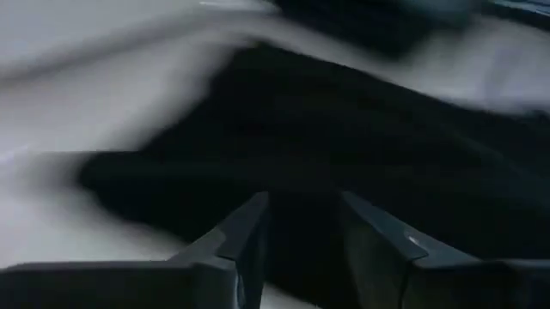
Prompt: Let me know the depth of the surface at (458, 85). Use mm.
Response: 324 mm

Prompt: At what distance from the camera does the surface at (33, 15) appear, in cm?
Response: 23.8 cm

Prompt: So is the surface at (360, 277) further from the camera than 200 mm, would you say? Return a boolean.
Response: False

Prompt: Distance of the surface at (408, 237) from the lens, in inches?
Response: 2.7 in

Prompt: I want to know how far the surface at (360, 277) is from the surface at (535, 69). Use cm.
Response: 43.3 cm

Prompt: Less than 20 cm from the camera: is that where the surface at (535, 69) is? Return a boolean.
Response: False

